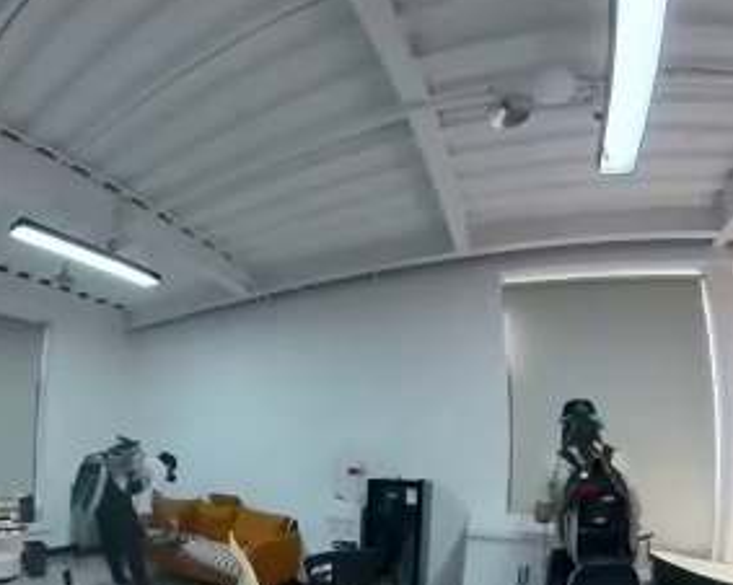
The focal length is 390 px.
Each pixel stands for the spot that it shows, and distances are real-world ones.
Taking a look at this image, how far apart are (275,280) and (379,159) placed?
5.082 feet

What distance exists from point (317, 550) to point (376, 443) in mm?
1006

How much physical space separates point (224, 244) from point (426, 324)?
5.678 feet

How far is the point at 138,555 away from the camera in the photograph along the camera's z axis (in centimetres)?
205.6

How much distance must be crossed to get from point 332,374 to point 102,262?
197.1cm

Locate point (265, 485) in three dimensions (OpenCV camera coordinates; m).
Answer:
(-0.832, 1.620, 2.975)

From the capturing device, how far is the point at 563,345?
2.853 meters

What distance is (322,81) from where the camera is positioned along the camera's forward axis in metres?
1.925

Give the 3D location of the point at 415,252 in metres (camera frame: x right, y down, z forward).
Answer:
(0.375, -0.309, 3.193)

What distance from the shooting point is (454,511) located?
2.522m

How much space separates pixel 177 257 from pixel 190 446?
1861mm

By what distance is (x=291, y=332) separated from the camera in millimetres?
3470

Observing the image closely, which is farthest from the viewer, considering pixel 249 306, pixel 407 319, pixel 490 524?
pixel 249 306

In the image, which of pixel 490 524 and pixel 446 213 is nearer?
pixel 490 524

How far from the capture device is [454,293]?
10.450 feet

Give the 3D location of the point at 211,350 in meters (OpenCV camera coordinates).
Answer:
(-1.526, 0.522, 3.685)

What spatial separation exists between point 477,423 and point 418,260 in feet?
4.236

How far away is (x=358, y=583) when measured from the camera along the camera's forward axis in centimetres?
181.5

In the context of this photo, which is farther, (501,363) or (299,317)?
(299,317)

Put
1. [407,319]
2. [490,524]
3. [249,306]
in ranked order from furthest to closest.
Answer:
[249,306], [407,319], [490,524]

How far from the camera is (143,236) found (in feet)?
8.365

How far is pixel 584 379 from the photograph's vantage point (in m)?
2.718
